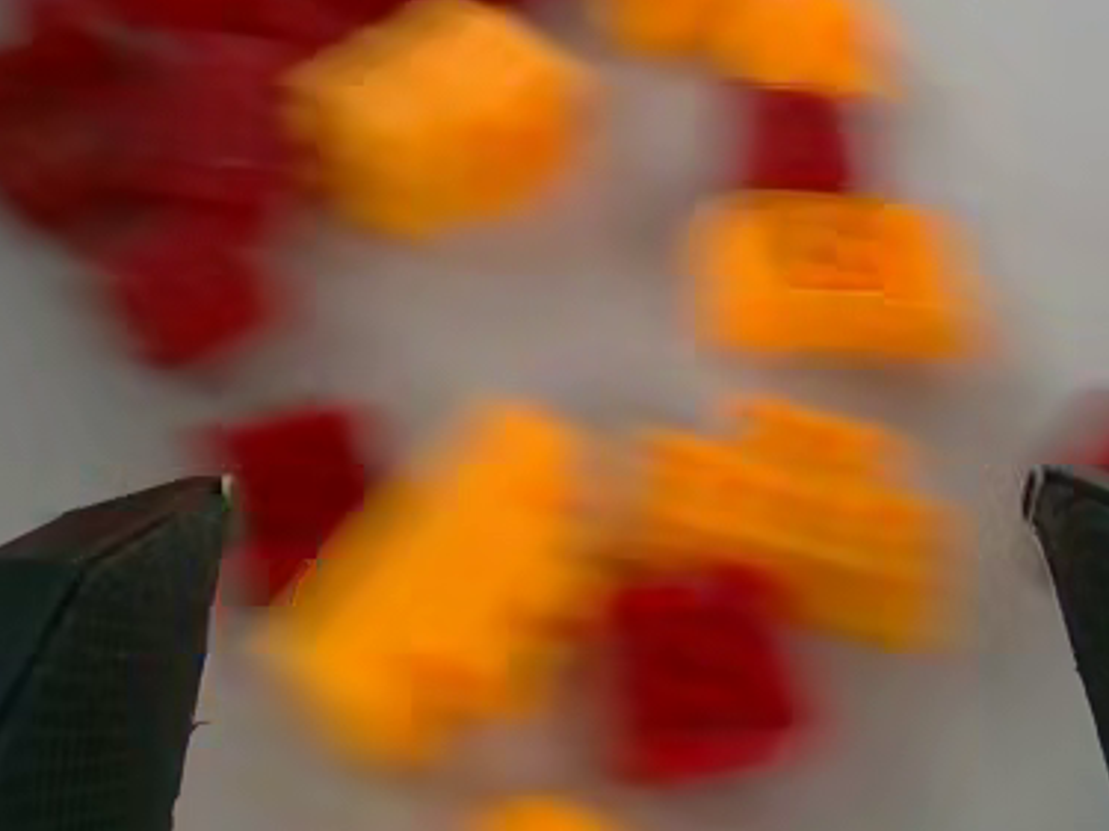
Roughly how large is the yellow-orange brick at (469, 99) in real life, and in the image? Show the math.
True size ~ 5.7 cm
Endpoints: (323, 180), (559, 50)
Size in the image = sqrt((559 - 323)**2 + (180 - 50)**2) = 269 px
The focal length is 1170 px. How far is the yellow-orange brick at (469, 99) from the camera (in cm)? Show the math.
Depth = focal length * true size / size in the image = 1170 * 5.7 / 269 = 24.8 cm
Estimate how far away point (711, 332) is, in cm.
23.5
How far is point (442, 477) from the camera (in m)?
0.187
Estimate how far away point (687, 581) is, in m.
0.184
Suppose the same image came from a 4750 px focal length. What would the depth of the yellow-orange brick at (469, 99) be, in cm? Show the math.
Depth = focal length * true size / size in the image = 4750 * 5.7 / 269 = 100.7 cm
